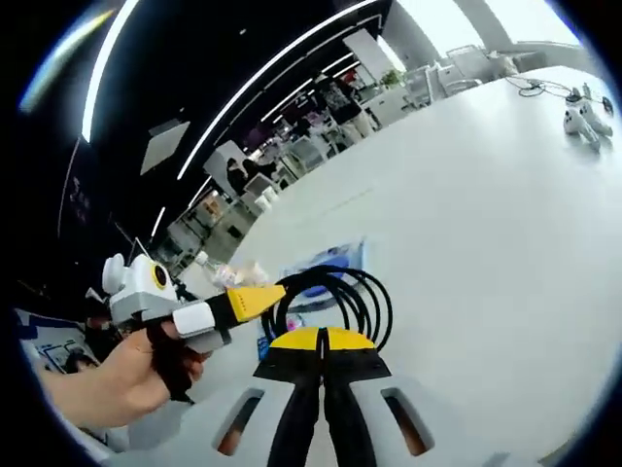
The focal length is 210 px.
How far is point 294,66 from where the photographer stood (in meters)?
3.940

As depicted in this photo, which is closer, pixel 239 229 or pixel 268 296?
pixel 268 296

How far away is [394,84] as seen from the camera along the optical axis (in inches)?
97.85

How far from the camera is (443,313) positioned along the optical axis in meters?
0.187

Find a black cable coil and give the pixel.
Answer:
(335, 302)

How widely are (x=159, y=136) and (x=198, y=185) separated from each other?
2965 mm

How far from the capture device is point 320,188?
0.804 m

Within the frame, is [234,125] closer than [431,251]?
No

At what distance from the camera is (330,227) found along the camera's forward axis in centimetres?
50.4

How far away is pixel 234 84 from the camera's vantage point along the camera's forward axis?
2.904 m

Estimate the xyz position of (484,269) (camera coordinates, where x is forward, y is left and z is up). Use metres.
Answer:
(0.183, -0.192, -0.038)

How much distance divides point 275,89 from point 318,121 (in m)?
2.484

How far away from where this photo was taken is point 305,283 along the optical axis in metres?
0.178

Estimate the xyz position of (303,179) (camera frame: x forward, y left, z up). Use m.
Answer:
(1.143, 0.099, 0.328)

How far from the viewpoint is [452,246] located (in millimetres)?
239

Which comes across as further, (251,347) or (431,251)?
(251,347)

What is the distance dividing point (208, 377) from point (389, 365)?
1.403ft

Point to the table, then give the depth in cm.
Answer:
(486, 242), 20.1 cm

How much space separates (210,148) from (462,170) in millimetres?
5950
